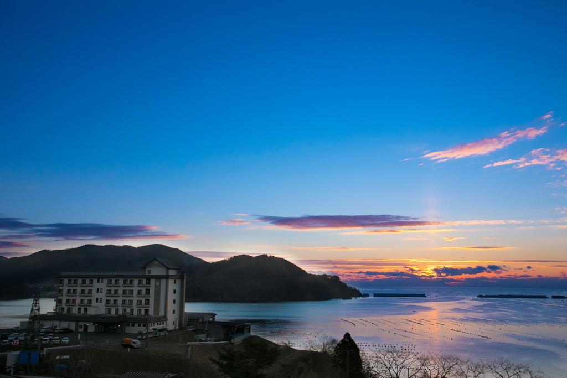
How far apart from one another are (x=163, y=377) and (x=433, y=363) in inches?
2005

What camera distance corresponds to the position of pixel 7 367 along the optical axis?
38594 mm

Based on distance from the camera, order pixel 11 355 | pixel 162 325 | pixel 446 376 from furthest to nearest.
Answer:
pixel 162 325 > pixel 446 376 > pixel 11 355

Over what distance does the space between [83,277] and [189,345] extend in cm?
2956

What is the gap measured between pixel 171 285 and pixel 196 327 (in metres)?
8.30

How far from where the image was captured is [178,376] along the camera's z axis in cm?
3312

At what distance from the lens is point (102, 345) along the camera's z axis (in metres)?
50.5

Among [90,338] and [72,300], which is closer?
[90,338]

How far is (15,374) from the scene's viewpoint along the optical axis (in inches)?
1487

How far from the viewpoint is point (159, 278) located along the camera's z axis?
6800cm

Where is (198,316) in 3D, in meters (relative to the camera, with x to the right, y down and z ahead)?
(-15.84, 23.73, 76.81)

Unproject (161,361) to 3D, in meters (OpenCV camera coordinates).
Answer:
(-13.30, 18.76, 44.91)

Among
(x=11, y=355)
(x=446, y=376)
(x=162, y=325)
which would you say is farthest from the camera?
(x=162, y=325)

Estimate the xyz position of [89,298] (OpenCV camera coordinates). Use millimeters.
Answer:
(-32480, 18401, 69188)

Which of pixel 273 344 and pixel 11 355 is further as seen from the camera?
pixel 273 344

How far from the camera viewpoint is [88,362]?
134ft

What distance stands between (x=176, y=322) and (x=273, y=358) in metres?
38.6

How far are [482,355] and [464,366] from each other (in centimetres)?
1431

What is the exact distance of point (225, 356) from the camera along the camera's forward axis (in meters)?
35.8

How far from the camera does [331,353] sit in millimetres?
64000

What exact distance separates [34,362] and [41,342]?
31.7 feet

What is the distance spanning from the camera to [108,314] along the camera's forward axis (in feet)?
221

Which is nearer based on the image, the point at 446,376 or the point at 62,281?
the point at 446,376
